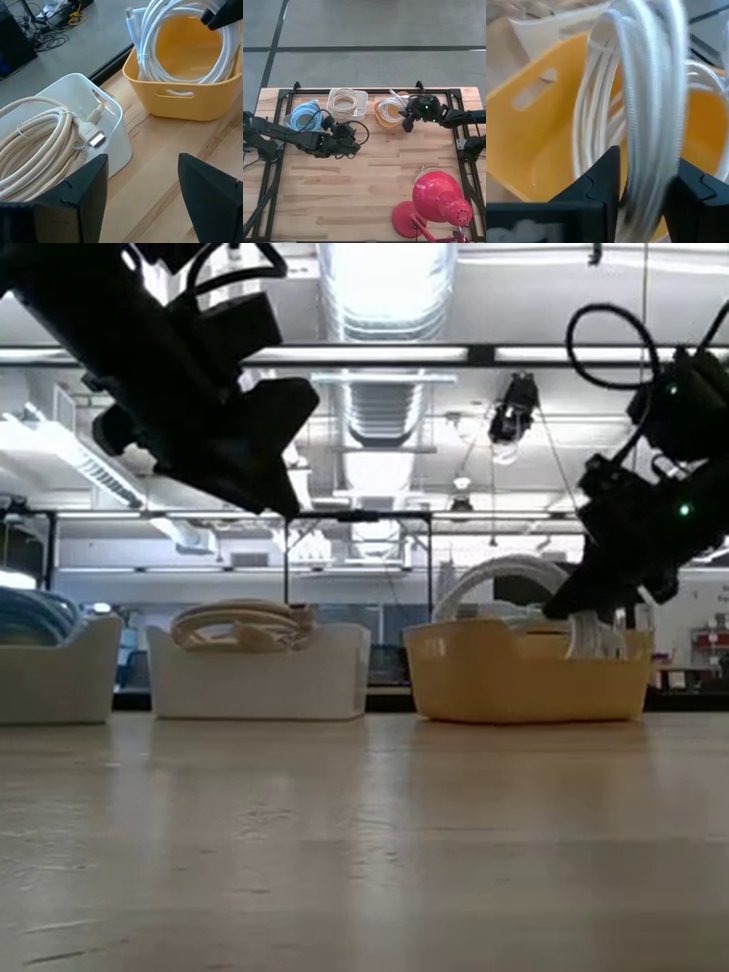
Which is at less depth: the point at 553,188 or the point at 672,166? the point at 672,166
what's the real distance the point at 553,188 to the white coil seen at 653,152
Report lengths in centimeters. ~13.1 cm
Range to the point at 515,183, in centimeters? ~16.8 cm
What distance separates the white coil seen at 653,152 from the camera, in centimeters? ~7.2 cm
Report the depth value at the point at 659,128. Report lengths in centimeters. ~7.1 cm
